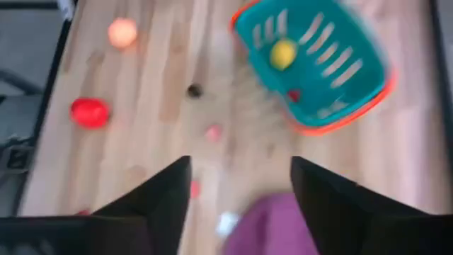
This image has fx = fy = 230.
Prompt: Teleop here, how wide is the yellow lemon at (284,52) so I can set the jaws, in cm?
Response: The yellow lemon at (284,52) measures 5.4 cm across.

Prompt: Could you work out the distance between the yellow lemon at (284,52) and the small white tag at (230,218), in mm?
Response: The 3D distance between the yellow lemon at (284,52) and the small white tag at (230,218) comes to 298 mm.

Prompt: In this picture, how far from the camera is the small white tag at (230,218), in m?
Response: The estimated depth of the small white tag at (230,218) from the camera is 0.379 m.

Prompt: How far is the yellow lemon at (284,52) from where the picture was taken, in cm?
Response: The camera is separated from the yellow lemon at (284,52) by 40.2 cm.

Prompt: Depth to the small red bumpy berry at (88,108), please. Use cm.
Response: In this image, the depth of the small red bumpy berry at (88,108) is roughly 39.9 cm.

